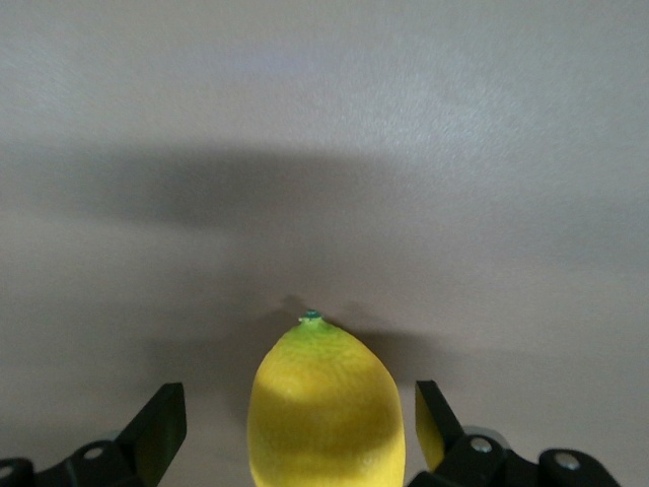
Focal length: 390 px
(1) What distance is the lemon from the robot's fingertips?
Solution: 3.2 centimetres
